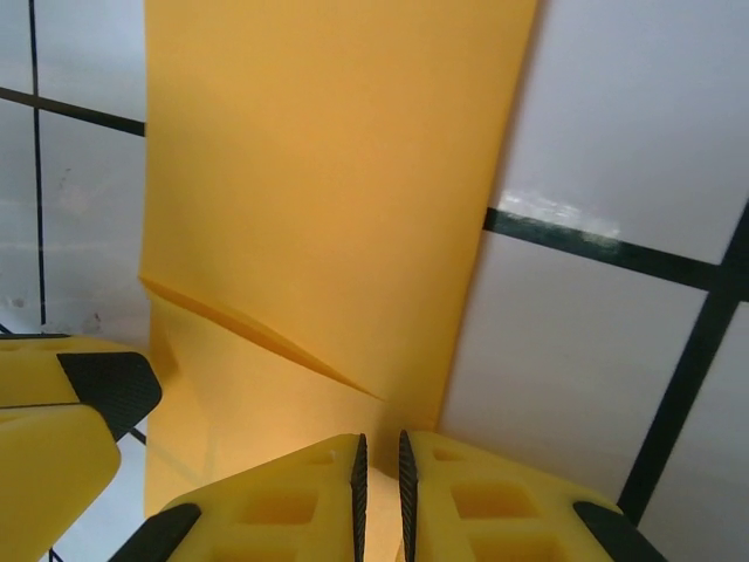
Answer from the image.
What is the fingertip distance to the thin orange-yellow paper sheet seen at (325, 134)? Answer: roughly 0.067 meters
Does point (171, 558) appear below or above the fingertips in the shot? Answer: below
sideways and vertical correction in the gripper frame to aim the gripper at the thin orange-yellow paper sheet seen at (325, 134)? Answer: 0.012 meters left / 0.058 meters up
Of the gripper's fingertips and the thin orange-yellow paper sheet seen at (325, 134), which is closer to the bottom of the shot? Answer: the gripper's fingertips
